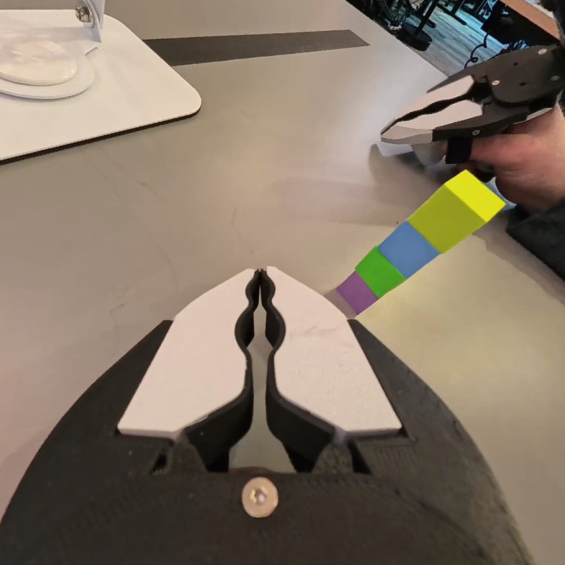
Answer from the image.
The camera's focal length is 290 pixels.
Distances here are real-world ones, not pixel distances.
I'd like to know the distance between point (124, 145) and point (243, 289). Round it.
19 centimetres.
Taking depth into account, what's the distance between point (363, 369) and point (254, 163)? Round it.
23 centimetres.
Is point (462, 378) in excess of 10 centimetres from the lens? Return a boolean.
True
Check whether point (254, 163) lies at a greater depth than point (363, 369). Return a boolean.
True
What's the range from the camera to point (124, 145)? Round it.
22 centimetres.
What's the range from the camera to point (243, 289)? Round it.
11 centimetres.
Next, the distance between point (549, 37) and point (537, 555). Round it.
173 centimetres.
For point (549, 37) and point (537, 555), which is farther from the camera?
Point (549, 37).
